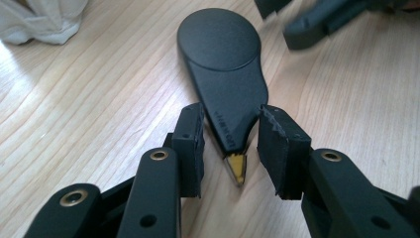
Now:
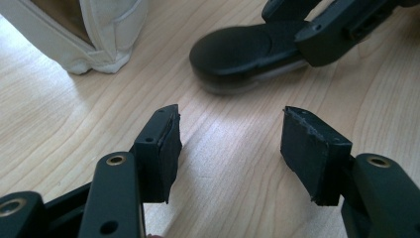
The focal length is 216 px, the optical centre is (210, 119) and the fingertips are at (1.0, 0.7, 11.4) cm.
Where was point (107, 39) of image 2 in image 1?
[49, 3]
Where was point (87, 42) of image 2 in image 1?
[25, 5]
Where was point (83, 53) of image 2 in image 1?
[21, 18]
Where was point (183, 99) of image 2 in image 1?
[140, 72]
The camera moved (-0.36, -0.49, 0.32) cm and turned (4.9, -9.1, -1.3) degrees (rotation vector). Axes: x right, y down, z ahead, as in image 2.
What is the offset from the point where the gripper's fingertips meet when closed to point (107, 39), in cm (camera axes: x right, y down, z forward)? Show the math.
Match in image 1: (49, 3)
Lens distortion: small
Without the rotation = (49, 3) rotated by (-4.9, 9.1, 1.3) degrees = (104, 32)
Disparity in y = 32 − 39 = -7 px, too small to triangulate
Depth by eye ≈ 12.0 cm
Right of the camera = (x − centre x) × depth ÷ focal length = (107 − 210) × 12.0 ÷ 216 = -5.7 cm
Down from the camera = (y − centre y) × depth ÷ focal length = (39 − 119) × 12.0 ÷ 216 = -4.4 cm
From the fingertips = (right, down, depth) − fingertips = (-5.7, -4.4, 12.0) − (1.0, 0.7, 11.4) = (-6.7, -5.1, 0.6) cm
Would the fingertips close on that exact spot? no
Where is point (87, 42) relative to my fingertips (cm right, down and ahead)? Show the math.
Match in image 1: (25, 5)
Lens distortion: small
Without the rotation = (25, 5) rotated by (-4.9, 9.1, 1.3) degrees = (85, 35)
Disparity in y = 35 − 42 = -7 px, too small to triangulate
Depth by eye ≈ 12.2 cm
Right of the camera = (x − centre x) × depth ÷ focal length = (87 − 210) × 12.2 ÷ 216 = -6.9 cm
Down from the camera = (y − centre y) × depth ÷ focal length = (42 − 119) × 12.2 ÷ 216 = -4.3 cm
From the fingertips = (right, down, depth) − fingertips = (-6.9, -4.3, 12.2) − (1.0, 0.7, 11.4) = (-7.9, -5.0, 0.8) cm
Would the fingertips close on that exact spot? no
